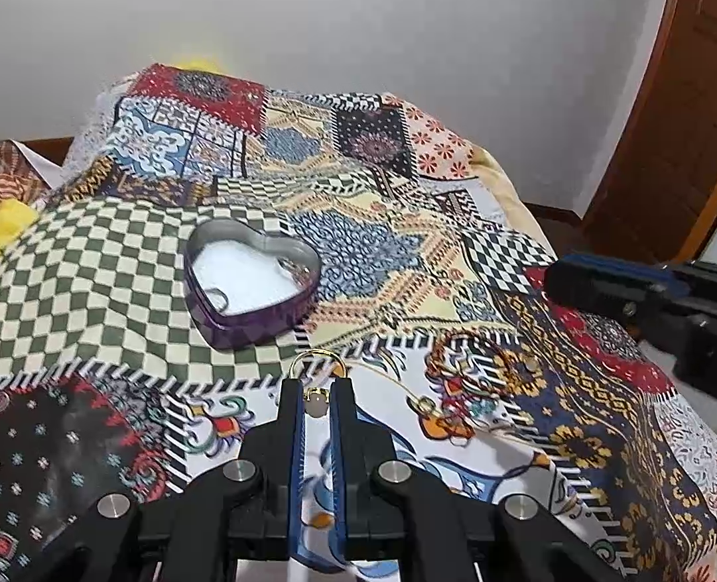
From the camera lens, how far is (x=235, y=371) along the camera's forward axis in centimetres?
24.7

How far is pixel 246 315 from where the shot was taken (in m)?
0.25

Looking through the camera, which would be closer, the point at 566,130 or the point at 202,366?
the point at 202,366

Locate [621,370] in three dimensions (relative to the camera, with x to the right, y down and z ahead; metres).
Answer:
(0.249, 0.074, 0.321)

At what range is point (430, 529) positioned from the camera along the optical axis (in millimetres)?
63

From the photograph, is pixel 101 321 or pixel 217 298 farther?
pixel 217 298

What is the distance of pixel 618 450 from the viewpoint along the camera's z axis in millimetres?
202

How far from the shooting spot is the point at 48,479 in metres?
0.14

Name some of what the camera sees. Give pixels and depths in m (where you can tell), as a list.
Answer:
- purple heart-shaped tin [253, 327]: 0.257 m
- patchwork bedspread [107, 287]: 0.248 m
- thin gold chain [455, 413]
- gold ring [317, 398]
- wooden door [710, 81]

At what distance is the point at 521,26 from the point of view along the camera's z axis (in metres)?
1.36

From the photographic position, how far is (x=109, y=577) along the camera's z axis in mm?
44

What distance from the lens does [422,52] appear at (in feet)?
4.54

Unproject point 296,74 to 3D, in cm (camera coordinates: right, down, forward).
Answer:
(-21.4, -79.5, 133.5)

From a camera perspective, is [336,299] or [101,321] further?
[336,299]

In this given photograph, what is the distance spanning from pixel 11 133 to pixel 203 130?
50.00 inches

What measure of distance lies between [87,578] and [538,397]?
263 mm

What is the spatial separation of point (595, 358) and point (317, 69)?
1.39 m

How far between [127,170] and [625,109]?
230.9cm
